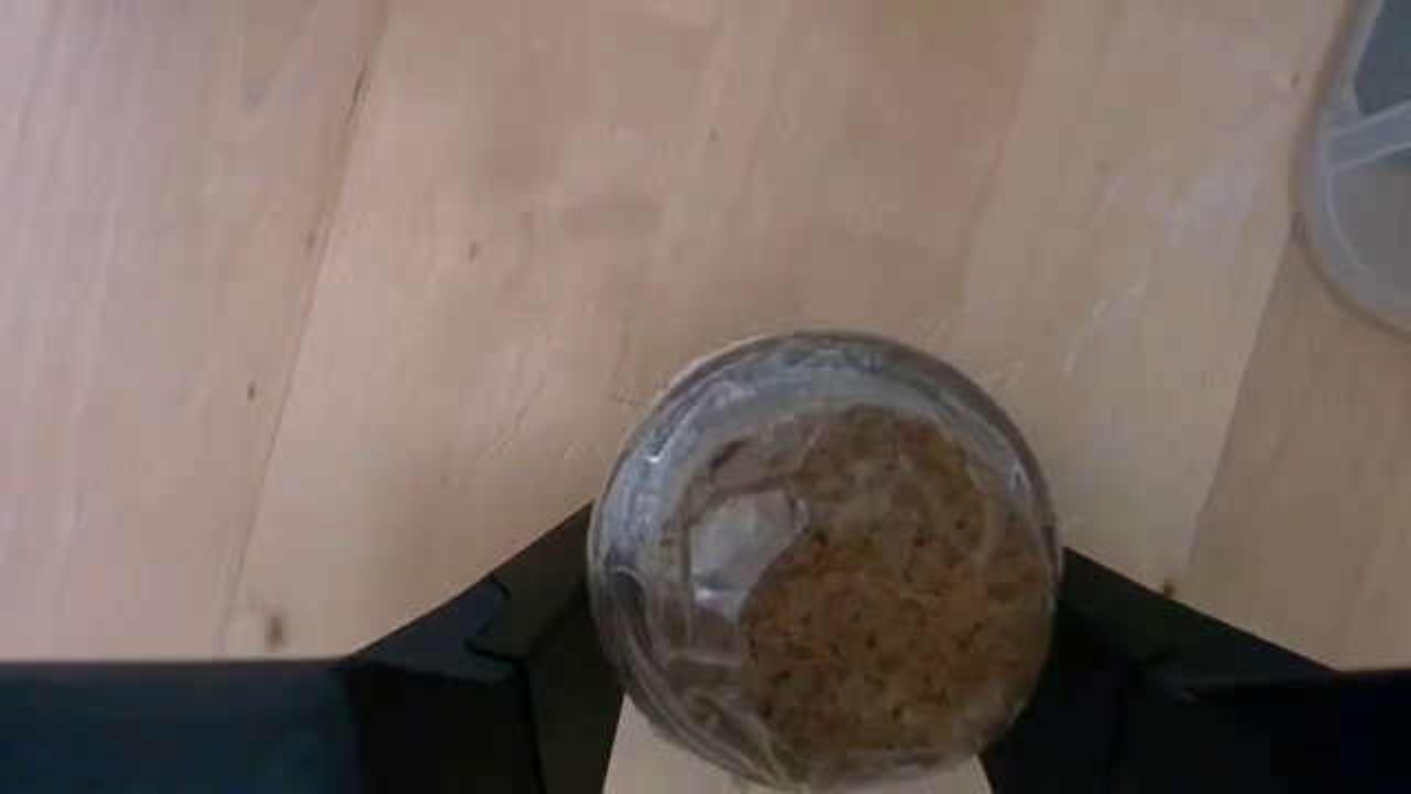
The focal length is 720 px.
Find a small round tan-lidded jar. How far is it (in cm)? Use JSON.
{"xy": [825, 548], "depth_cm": 6.2}
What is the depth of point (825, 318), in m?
0.104
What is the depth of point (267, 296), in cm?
10.2
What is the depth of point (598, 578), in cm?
7.1
